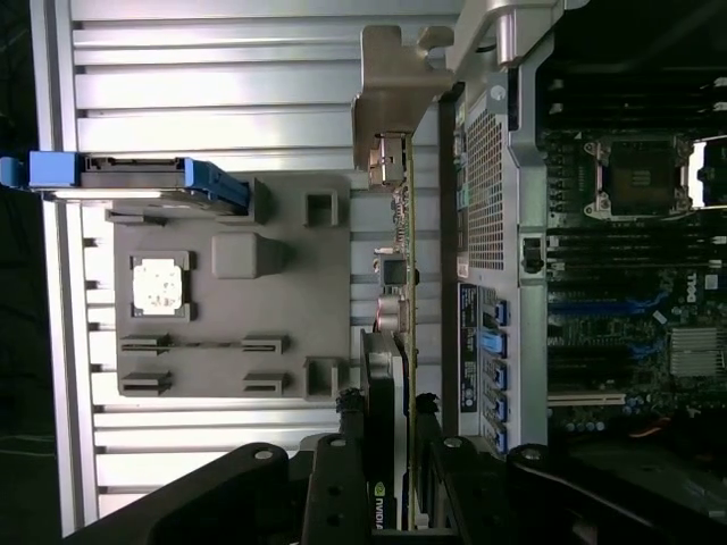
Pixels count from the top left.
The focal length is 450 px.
How far from the camera would you say the motherboard at (615, 260) is (metres)?
Around 0.400 m
Estimate the distance from the camera to the grey tray at (295, 308). (in metres)
Around 0.416 m
Quick one: depth of the open case at (482, 170) (metres)?
Around 0.319 m
how far is the ribbed metal table at (227, 69) from the motherboard at (615, 260) in real life
(in metres)
Around 0.393 m
Which is further off, the hard drive at (135, 175) or the square processor at (157, 284)?
The square processor
I want to know how far the point at (21, 287) is from the camera. (in metres)
Around 1.271 m
How far is the point at (323, 239) from where the picture was taken (metres)?
Around 0.413 m
Less than 1 m between the lens and the point at (620, 142)?
Yes
